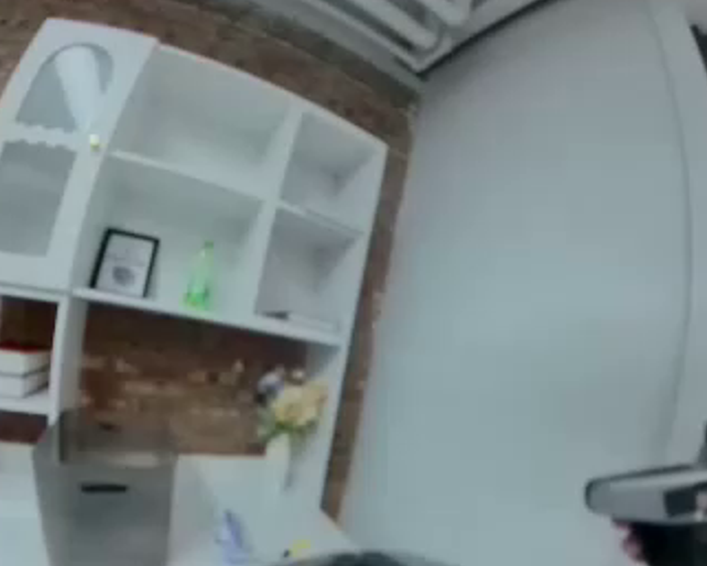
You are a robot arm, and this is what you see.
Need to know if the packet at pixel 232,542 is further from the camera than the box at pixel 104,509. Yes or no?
Yes
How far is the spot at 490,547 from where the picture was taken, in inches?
26.5 in
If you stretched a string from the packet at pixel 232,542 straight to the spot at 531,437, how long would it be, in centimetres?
76.5 cm
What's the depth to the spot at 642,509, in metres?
0.134 m
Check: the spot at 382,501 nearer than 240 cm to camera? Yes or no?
Yes
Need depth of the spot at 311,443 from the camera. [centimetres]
94.2 cm
